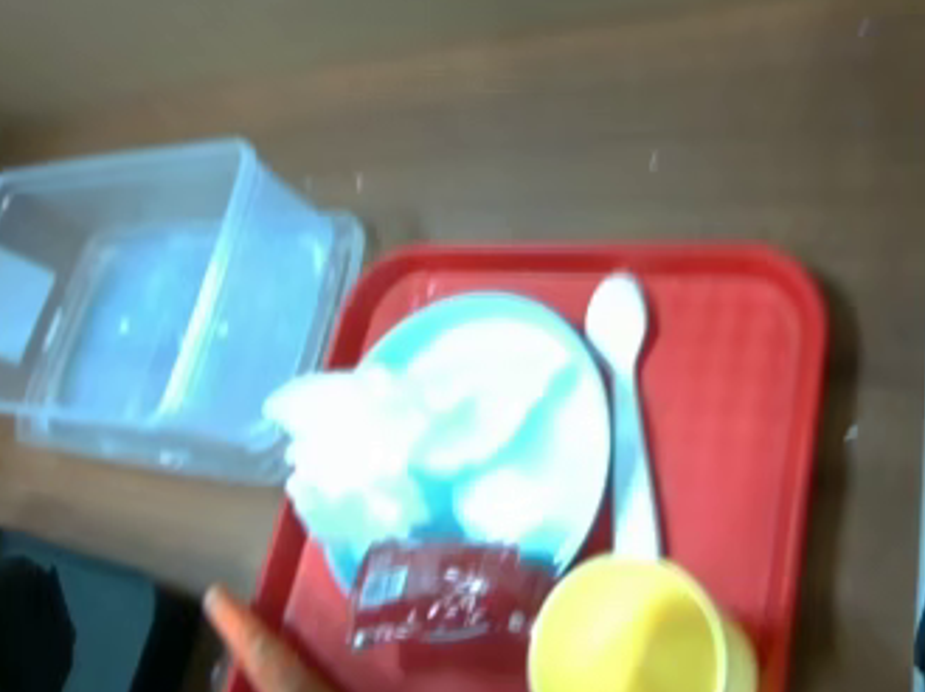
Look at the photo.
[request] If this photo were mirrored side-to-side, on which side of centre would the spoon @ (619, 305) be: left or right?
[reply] left
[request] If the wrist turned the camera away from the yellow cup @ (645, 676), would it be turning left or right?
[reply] left
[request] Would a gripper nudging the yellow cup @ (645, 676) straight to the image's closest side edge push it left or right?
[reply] right
